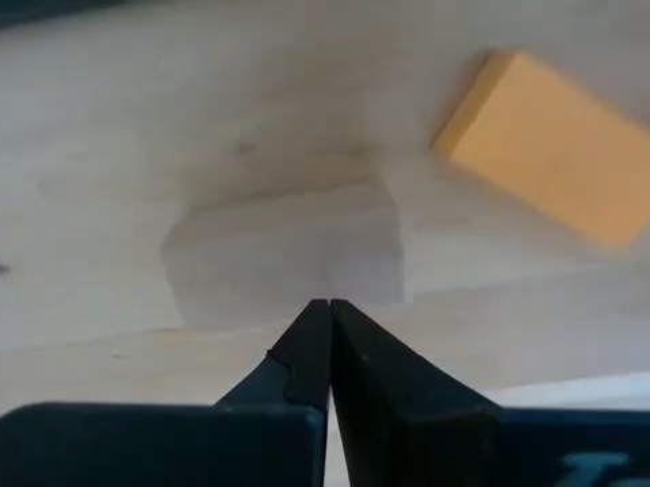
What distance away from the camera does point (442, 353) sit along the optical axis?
166mm

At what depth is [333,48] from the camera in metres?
0.12

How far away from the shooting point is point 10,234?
0.446 ft

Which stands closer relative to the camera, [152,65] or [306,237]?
[152,65]

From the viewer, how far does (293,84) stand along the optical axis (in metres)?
0.12

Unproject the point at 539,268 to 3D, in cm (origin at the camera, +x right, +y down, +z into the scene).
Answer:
(7.2, 0.9, 15.4)

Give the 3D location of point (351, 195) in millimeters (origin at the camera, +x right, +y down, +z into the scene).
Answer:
(8, -15, 139)

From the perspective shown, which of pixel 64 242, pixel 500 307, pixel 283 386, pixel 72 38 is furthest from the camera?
pixel 500 307

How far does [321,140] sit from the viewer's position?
0.433 feet

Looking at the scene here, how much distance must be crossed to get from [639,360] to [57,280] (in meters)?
0.21

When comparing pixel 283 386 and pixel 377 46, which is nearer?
pixel 283 386

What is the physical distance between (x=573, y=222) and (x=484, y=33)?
0.06 meters

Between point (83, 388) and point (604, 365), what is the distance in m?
0.20

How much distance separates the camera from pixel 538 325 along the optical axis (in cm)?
16.4

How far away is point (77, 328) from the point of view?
151 millimetres

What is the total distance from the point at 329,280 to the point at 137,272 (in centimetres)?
6.6

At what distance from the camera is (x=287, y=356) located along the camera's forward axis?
7.5 centimetres
